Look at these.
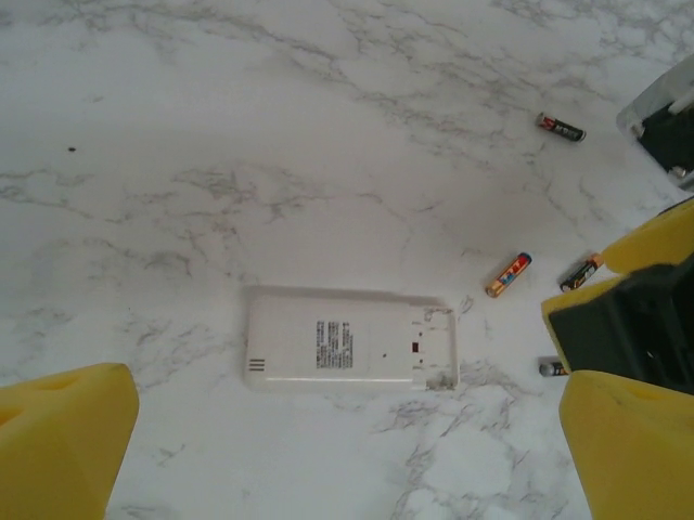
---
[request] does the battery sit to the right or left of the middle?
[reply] right
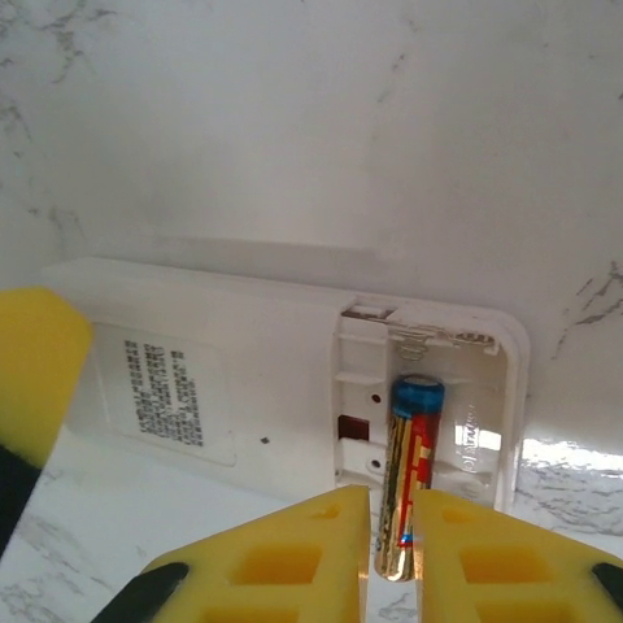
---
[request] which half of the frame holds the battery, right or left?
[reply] right
